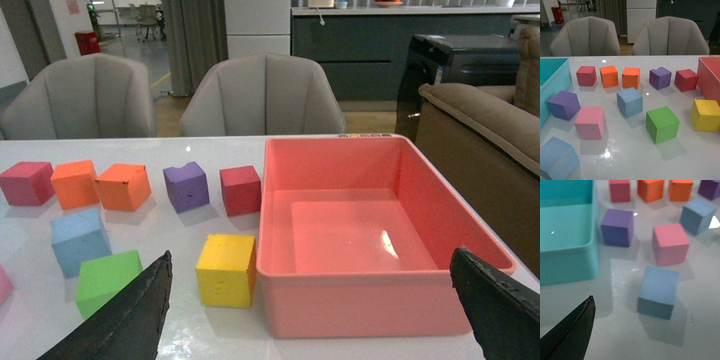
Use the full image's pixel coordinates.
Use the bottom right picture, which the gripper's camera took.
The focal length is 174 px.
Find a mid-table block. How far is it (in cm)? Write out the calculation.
Pixel: (697, 215)
Endpoints: (689, 231), (704, 200)
Span in the image = √((704 − 689)² + (231 − 200)²) = 34 px
Physical span ≈ 8.4 cm
Depth = focal length × physical span ÷ span in the image = 174 × 8.4 ÷ 34 = 43.0 cm
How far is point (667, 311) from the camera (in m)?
0.272
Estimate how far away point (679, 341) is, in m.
0.273
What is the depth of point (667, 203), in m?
0.528
